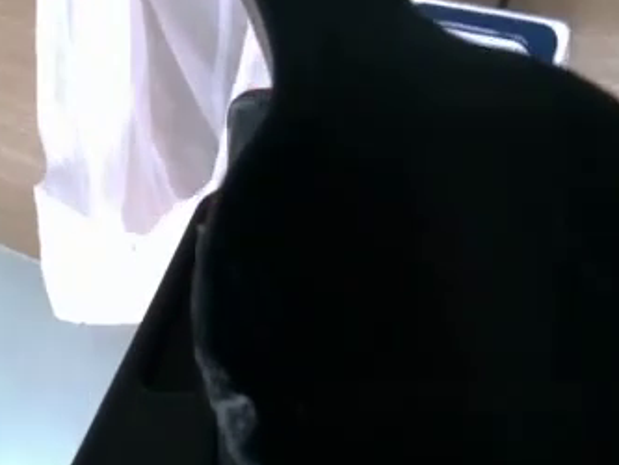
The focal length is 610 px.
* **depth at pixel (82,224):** 41.0 centimetres
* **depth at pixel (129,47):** 43.6 centimetres
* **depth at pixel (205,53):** 44.4 centimetres
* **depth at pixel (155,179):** 44.3 centimetres
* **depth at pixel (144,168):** 44.1 centimetres
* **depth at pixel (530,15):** 37.3 centimetres
